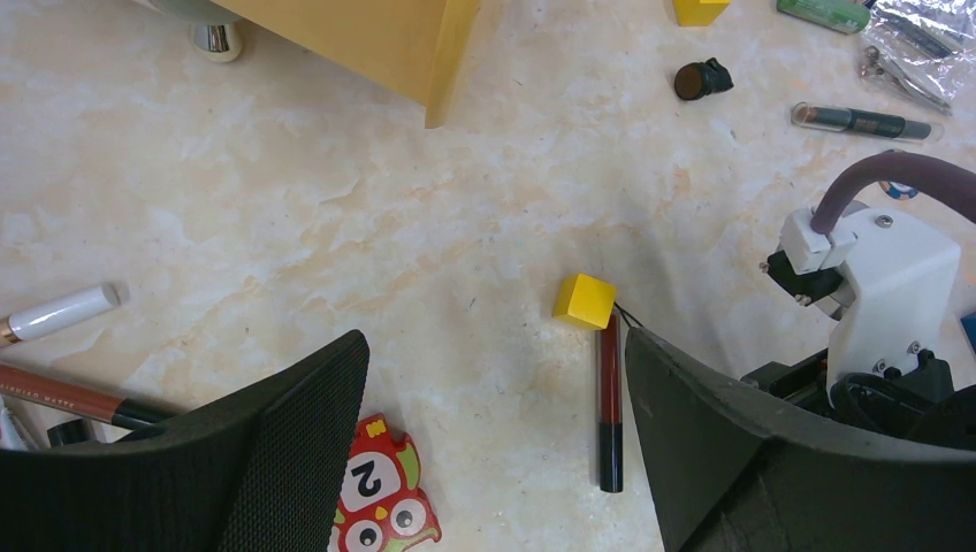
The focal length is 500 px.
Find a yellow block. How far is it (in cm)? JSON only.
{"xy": [586, 301], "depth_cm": 27.8}
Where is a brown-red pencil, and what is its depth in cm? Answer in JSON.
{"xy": [68, 398], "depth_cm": 23.0}
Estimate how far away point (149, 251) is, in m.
0.26
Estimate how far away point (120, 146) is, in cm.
26.1
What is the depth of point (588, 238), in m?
0.31
